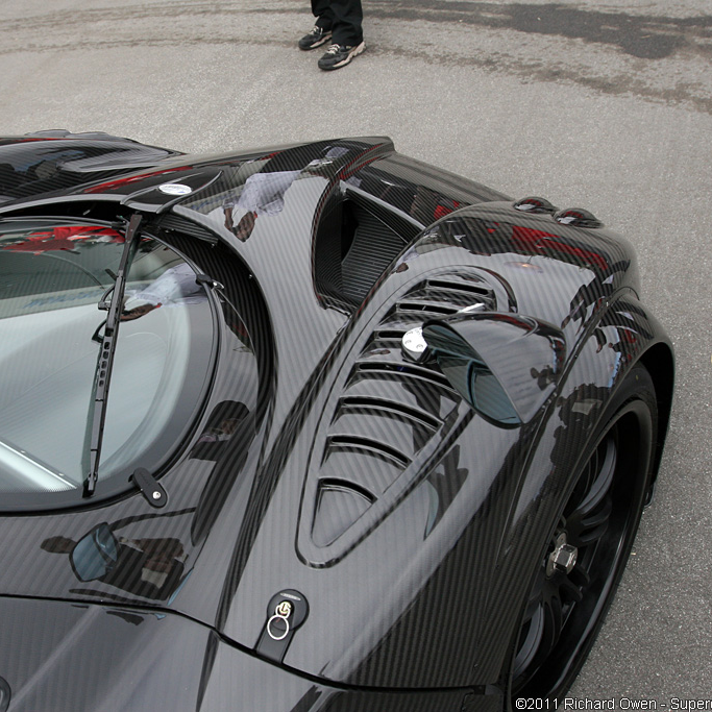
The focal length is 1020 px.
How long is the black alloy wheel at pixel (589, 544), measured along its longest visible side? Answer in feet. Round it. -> 2
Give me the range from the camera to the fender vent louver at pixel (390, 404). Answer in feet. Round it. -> 5
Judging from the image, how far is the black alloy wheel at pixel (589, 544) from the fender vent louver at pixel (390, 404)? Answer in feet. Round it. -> 2
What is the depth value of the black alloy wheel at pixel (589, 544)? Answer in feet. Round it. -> 6
